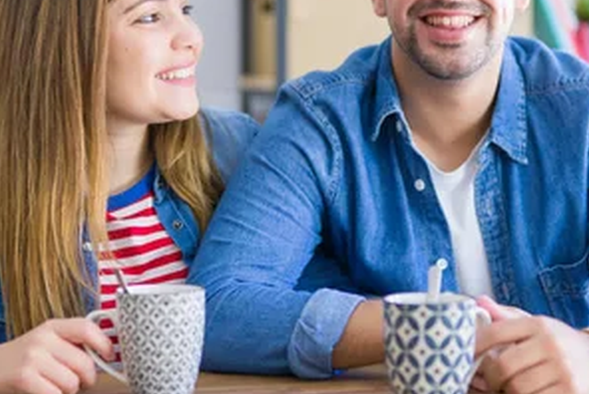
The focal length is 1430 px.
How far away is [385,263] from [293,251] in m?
0.13

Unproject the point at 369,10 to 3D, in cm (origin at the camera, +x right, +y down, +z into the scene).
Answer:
(15, -38, 292)

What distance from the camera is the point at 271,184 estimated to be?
63.6 inches

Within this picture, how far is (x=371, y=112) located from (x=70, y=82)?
0.36 meters

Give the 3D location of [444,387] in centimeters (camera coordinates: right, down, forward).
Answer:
(12, 16, 119)

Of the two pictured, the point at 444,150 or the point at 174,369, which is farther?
the point at 444,150

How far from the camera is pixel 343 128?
1680 millimetres

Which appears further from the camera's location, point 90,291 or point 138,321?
point 90,291

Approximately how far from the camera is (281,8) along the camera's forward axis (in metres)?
2.89

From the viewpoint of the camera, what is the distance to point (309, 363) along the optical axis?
1389mm

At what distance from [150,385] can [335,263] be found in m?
0.51

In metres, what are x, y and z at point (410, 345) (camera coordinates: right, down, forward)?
(0.10, 0.12, 1.18)

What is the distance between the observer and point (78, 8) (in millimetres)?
1649

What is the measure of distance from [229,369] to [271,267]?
0.48 ft

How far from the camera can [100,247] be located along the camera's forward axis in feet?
5.38

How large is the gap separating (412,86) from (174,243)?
34 cm

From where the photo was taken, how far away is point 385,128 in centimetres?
170

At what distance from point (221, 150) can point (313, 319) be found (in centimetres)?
46

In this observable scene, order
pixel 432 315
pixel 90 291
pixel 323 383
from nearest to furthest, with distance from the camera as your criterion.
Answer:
pixel 432 315, pixel 323 383, pixel 90 291

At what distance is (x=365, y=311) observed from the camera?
4.58 ft

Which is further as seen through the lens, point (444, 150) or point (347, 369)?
point (444, 150)

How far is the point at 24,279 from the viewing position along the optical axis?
5.25ft

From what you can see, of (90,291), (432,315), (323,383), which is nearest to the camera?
(432,315)
